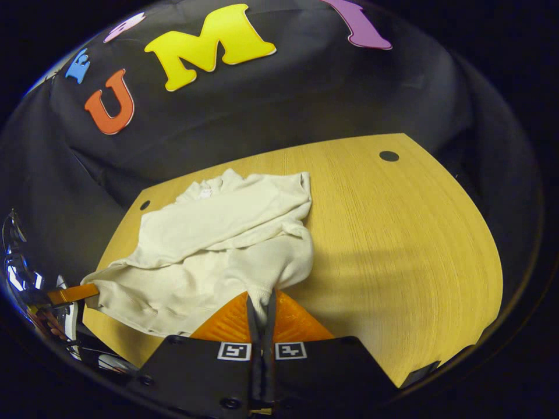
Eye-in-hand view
> Would you say the surface at [179, 118] or the sweatshirt at [214, 244] is farther from the camera?
The surface at [179, 118]
> Identify the one closer to the camera: the surface at [283, 182] or the surface at [158, 127].
The surface at [283, 182]
> I'd like the distance from the camera to the surface at [126, 250]. Roughly is fine.
About 0.44 m
> Say whether the surface at [194, 127] is located less than 0.32 m from the camera that shot this. (yes/no)
No
> Who's farther from the camera here, the surface at [258, 88] or the surface at [326, 149]?
The surface at [326, 149]
> What distance separates the sweatshirt at [214, 244] from the surface at [326, 149]? Roughly is fine.
About 0.44 m
